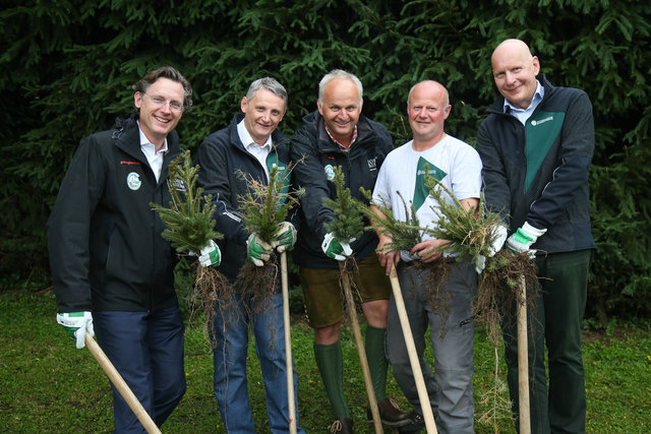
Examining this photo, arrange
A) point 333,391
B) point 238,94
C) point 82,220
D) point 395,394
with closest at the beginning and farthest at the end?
point 82,220
point 333,391
point 395,394
point 238,94

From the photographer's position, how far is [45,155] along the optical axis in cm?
744

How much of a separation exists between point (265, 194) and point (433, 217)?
3.31 feet

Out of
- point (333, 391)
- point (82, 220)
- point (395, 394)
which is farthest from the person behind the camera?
point (395, 394)

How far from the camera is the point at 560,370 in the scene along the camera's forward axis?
150 inches

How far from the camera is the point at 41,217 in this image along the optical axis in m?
8.09

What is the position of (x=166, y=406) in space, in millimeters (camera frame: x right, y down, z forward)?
(-1003, 1192, 3859)

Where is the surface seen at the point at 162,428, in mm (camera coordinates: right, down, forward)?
(-1244, 1612, 4668)

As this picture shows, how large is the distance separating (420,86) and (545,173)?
0.91m

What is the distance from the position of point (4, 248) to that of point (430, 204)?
22.5 feet

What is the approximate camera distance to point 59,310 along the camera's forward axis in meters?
3.29

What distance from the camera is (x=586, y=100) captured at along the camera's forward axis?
368cm

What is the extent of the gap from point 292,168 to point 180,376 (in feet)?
4.95

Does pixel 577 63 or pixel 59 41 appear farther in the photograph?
pixel 59 41

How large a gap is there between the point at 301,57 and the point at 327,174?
260 cm

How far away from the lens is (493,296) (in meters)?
3.46

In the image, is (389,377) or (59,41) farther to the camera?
(59,41)

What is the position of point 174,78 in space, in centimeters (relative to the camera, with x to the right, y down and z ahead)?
(-93, -85, 377)

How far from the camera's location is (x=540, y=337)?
148 inches

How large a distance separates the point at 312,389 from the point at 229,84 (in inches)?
124

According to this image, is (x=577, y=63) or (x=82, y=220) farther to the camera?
(x=577, y=63)

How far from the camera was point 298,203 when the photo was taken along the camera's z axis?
391cm

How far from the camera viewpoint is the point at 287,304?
3863mm
